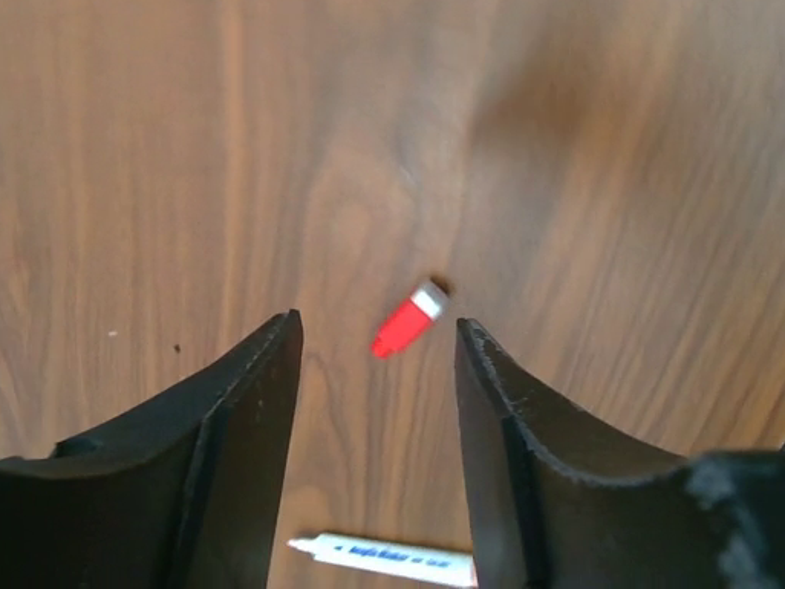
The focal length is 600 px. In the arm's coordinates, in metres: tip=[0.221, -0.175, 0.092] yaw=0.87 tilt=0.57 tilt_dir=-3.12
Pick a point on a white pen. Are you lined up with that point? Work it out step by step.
White pen: pixel (424, 565)
Spot straight below the gripper: (468, 211)
Offset right in the image ≈ -0.010 m
Offset up in the image ≈ -0.189 m
Image right, in the arm's axes = (cos(yaw), sin(yaw)) = (cos(0.87), sin(0.87)) = (0.645, 0.764)
Image up, in the arm's axes = (-sin(yaw), cos(yaw)) = (-0.764, 0.645)
Move = offset right * image right + offset up * image up = -0.010 * (0.645, 0.764) + (-0.189) * (-0.764, 0.645) = (0.138, -0.130) m
Target = tip + move = (0.221, -0.175) + (0.138, -0.130) = (0.359, -0.305) m
Length of the move = sqrt(0.138^2 + (-0.130)^2) = 0.190 m
Lined up (within 0.02 m)? 0.190 >= 0.02, so no
